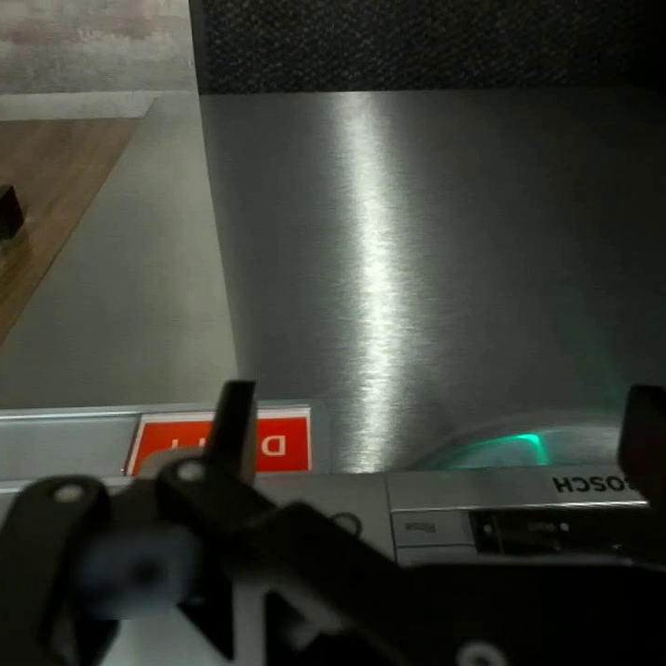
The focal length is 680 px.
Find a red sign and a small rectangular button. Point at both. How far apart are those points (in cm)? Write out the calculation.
Red sign: pixel (171, 431), depth ~ 30.8 cm
Small rectangular button: pixel (426, 528), depth ~ 25.2 cm
Difference in the image plane ~ 11.0 cm
Depth difference = 30.8 - 25.2 = 5.6 cm
Distance = sqrt(difference in the image plane**2 + depth difference**2) = sqrt(11.0**2 + 5.6**2) = 12.3 cm
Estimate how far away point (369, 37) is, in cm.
85.2
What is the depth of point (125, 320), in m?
0.397
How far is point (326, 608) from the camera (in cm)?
7.9
